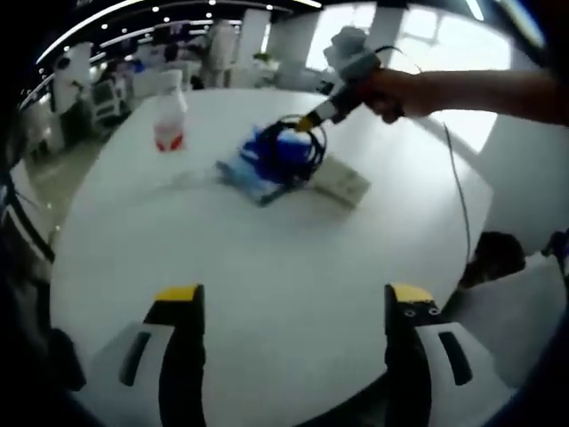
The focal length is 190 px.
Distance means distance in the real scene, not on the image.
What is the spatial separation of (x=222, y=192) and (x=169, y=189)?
0.298 ft

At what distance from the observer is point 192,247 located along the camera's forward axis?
19.7 cm

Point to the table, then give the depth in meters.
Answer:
(267, 267), 0.203 meters

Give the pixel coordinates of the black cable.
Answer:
[300, 142]

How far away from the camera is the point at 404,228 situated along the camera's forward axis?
30.1 centimetres

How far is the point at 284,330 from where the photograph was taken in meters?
0.16

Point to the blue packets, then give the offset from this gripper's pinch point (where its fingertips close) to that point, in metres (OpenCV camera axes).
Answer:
(258,173), offset (-0.052, -0.108, 0.172)

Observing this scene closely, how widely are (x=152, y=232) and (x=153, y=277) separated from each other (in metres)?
0.07

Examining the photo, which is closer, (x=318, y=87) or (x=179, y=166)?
(x=179, y=166)

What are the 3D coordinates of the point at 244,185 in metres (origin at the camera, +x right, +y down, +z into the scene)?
(-0.071, -0.036, 0.276)

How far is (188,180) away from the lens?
0.28 metres

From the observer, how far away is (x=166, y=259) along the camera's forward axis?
177 millimetres

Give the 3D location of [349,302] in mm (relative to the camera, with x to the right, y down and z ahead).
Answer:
(65, 105, 188)

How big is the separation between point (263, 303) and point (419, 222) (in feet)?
1.09

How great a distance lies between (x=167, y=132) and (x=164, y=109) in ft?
0.11

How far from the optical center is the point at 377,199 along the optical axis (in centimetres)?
34.3

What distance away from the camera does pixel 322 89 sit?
2089 mm

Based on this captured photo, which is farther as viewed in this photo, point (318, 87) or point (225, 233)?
point (318, 87)

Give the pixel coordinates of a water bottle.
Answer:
(169, 114)

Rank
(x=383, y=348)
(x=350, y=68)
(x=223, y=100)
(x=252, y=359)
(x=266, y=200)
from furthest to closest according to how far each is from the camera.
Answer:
1. (x=223, y=100)
2. (x=266, y=200)
3. (x=350, y=68)
4. (x=383, y=348)
5. (x=252, y=359)

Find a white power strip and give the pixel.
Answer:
(342, 181)

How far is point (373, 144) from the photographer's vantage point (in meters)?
0.58
